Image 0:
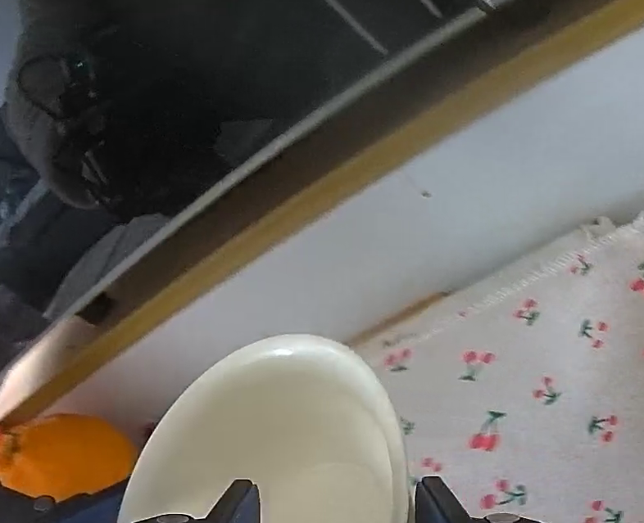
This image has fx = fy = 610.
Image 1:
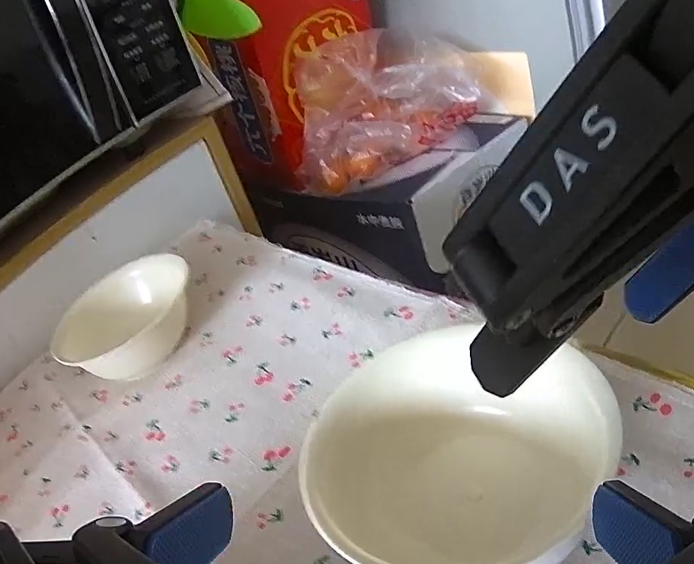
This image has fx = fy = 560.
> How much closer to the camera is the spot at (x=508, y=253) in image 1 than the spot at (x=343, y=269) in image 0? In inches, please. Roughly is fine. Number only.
9
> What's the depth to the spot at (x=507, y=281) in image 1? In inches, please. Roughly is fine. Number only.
3
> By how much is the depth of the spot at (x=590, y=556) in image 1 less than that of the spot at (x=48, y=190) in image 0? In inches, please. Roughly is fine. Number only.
2
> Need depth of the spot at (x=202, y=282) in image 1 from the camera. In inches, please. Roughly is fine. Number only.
18
